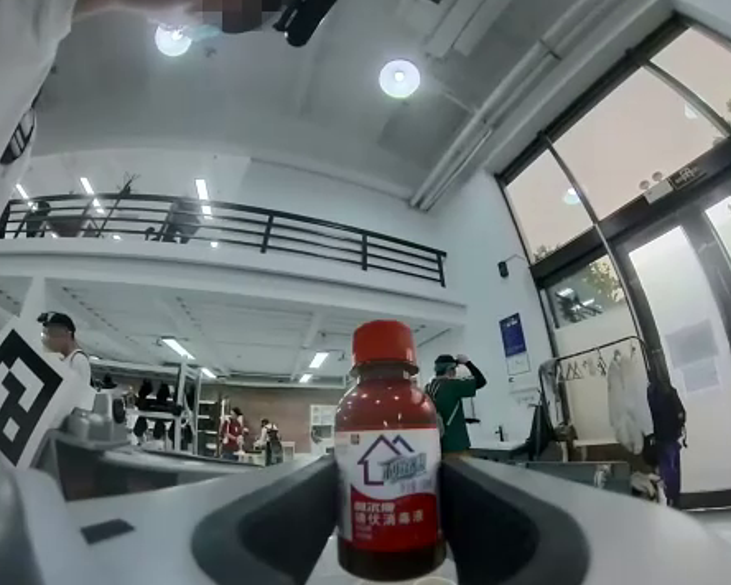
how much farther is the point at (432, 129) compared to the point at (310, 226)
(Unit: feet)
1.9 feet
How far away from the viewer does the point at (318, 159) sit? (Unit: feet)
13.0 feet
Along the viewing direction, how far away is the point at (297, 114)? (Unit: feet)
12.2 feet
